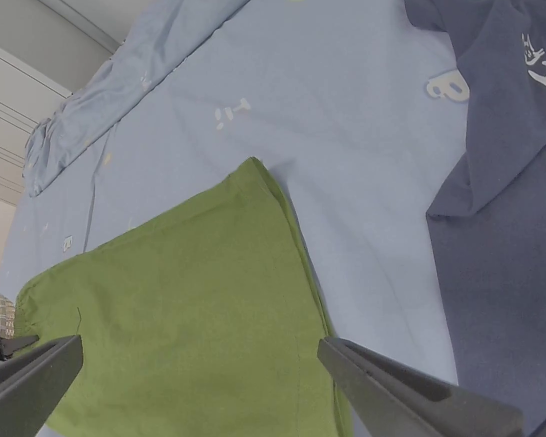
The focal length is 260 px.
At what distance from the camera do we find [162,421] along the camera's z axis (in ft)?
0.533

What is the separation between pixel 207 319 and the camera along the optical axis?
0.202m

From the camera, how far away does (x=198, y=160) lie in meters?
0.290

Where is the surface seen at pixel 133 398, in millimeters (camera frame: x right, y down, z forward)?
(-117, 169, 184)

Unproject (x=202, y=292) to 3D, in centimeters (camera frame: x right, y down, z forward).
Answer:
(-5.8, 6.5, 21.4)

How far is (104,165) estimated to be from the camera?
42.4 centimetres

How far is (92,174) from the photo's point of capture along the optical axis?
1.434ft

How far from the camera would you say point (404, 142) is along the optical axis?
191 mm

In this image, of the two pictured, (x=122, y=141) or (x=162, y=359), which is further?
(x=122, y=141)

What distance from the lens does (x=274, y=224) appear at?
0.693 ft

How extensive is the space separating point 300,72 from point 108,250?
31.6cm

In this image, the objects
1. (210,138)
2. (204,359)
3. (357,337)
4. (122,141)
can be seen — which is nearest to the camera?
(357,337)

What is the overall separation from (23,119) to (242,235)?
152.8 centimetres

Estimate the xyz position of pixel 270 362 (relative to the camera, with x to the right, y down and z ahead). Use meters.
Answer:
(0.002, 0.097, 0.167)

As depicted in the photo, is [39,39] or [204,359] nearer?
[204,359]

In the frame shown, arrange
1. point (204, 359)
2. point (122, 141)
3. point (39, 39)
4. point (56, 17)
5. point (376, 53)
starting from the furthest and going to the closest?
1. point (56, 17)
2. point (39, 39)
3. point (122, 141)
4. point (376, 53)
5. point (204, 359)

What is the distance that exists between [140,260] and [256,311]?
0.152 m

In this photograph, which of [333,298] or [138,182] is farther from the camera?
[138,182]

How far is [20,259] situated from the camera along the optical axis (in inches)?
21.62

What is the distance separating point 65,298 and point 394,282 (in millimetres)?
404

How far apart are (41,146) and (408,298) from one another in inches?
44.90

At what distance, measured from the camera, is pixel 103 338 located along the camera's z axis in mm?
228

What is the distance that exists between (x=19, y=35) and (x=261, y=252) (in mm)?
1444
